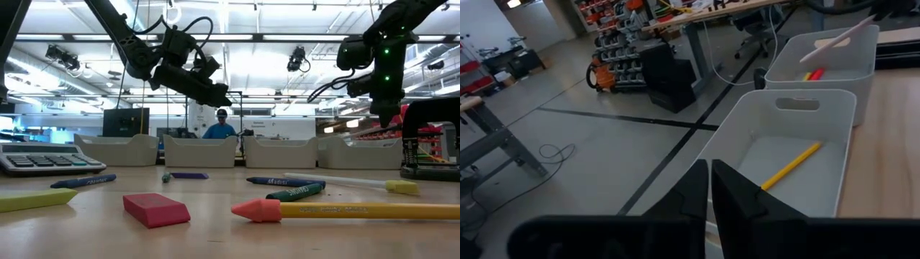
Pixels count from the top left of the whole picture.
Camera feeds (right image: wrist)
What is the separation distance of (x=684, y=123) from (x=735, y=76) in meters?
0.84

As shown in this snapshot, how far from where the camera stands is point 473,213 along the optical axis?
2011 mm

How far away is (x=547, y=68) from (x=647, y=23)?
463.7cm

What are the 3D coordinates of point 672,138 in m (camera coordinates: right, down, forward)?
(-0.148, 0.073, 1.963)

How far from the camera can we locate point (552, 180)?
2.04 metres

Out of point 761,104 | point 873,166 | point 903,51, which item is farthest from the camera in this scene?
point 903,51

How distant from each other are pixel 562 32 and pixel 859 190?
716.5cm

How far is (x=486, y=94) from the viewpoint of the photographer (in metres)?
5.38

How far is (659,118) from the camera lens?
230.7cm

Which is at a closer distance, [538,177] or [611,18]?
[538,177]

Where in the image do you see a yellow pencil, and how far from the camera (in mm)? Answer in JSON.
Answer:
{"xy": [791, 165], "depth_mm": 298}

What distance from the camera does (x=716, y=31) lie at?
420.2cm

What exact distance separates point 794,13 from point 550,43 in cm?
571.1

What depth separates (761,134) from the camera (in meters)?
0.37

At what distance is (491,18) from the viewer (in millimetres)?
5206

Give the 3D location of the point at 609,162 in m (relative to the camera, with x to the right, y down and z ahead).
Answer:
(-0.682, 0.282, 1.980)

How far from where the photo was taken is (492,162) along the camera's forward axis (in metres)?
2.63
